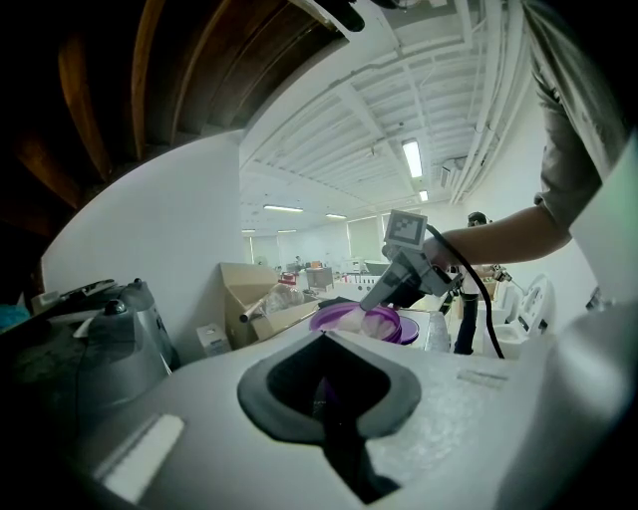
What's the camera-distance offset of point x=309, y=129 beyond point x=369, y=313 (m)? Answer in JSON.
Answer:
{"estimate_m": 1.23}
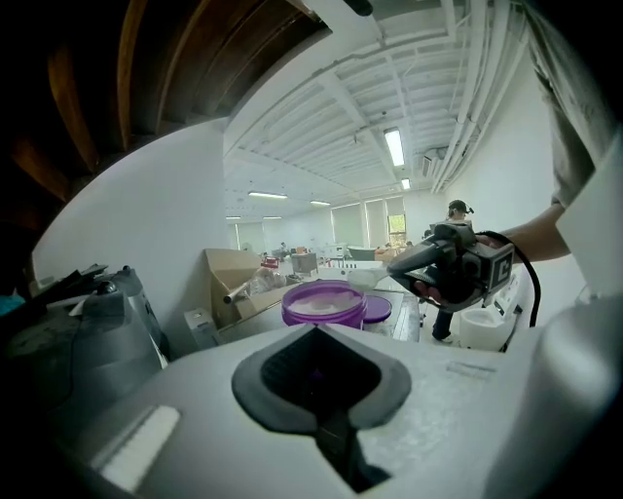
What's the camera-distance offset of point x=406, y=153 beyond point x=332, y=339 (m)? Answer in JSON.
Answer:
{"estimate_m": 2.11}
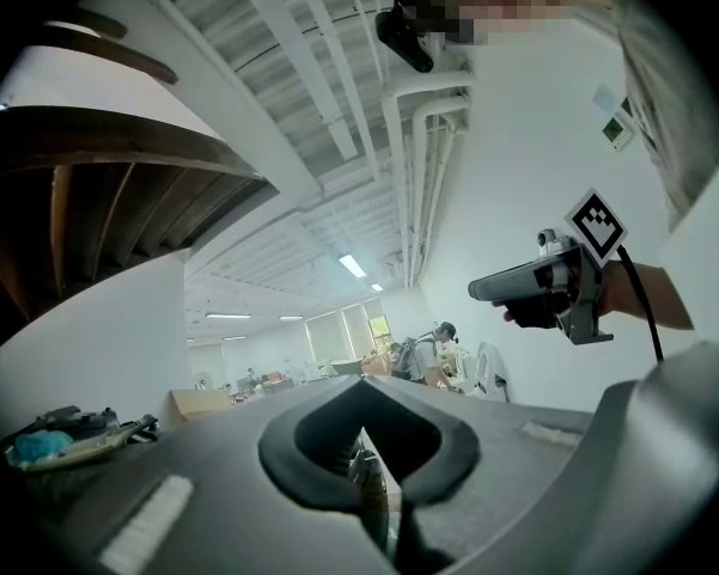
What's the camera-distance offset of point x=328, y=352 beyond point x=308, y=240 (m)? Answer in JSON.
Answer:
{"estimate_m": 2.83}
